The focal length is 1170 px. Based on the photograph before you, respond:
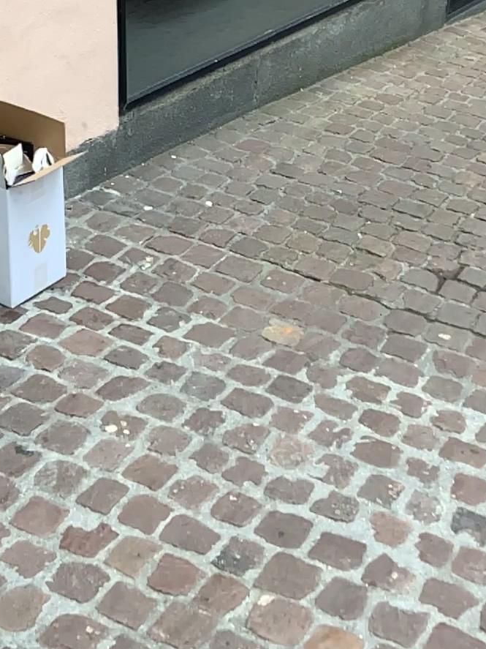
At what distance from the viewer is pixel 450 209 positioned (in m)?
3.61

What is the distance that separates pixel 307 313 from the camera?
302cm

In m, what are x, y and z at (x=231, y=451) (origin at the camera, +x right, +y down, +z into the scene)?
(-0.02, 0.26, 2.52)

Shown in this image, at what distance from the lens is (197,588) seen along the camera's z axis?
218 cm

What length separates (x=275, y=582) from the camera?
2.20m

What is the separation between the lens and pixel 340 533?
232 cm

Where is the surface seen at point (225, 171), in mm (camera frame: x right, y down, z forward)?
(-56, -483, 3665)

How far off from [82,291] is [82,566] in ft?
3.19

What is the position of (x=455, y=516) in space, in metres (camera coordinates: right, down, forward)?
(0.42, 0.38, 2.39)

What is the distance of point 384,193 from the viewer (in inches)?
144

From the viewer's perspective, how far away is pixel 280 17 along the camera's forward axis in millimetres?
4303

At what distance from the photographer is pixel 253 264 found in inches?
126

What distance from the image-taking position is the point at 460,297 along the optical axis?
3.15 m
